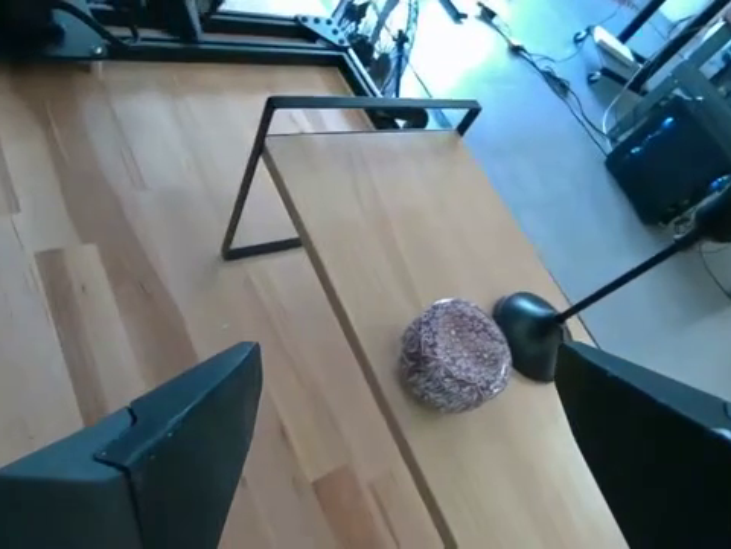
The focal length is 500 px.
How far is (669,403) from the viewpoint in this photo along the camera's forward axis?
0.074 metres

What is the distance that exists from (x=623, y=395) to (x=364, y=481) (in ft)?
1.161

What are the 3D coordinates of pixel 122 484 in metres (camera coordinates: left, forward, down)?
(0.028, 0.057, 0.024)

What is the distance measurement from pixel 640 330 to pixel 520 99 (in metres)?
1.492

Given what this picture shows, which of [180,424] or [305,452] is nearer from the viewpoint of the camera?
[180,424]

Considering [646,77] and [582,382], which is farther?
[646,77]

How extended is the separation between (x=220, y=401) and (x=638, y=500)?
2.79 inches

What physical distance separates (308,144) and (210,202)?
0.161 metres

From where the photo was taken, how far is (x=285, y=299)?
0.459m

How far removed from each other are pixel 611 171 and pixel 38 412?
10.406ft

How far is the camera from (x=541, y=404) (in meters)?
0.329

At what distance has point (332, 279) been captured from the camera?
309 millimetres

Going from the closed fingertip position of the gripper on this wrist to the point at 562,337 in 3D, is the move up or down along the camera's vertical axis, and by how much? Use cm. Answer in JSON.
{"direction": "down", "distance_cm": 2.5}

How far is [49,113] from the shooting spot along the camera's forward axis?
456 mm

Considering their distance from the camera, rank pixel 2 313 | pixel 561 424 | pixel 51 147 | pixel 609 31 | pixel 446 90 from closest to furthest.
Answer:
1. pixel 561 424
2. pixel 2 313
3. pixel 51 147
4. pixel 446 90
5. pixel 609 31

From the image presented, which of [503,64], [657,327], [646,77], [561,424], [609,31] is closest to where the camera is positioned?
[561,424]

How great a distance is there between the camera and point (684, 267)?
8.365ft

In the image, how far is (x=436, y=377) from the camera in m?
0.261

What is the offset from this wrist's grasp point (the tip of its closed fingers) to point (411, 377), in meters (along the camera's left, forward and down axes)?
(-0.014, 0.165, 0.038)

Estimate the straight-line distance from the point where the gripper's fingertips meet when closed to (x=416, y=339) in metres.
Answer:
0.163

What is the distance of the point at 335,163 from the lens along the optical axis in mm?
365

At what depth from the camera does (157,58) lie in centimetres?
54.3

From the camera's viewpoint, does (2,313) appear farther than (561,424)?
Yes

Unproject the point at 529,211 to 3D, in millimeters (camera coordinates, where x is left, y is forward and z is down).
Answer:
(-768, 2301, -296)

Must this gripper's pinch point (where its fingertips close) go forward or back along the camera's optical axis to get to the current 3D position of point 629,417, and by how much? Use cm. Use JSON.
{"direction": "back", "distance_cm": 2.8}

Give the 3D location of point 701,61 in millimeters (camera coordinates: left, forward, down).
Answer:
(-1905, 2747, -1206)

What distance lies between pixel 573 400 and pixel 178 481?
0.243 feet
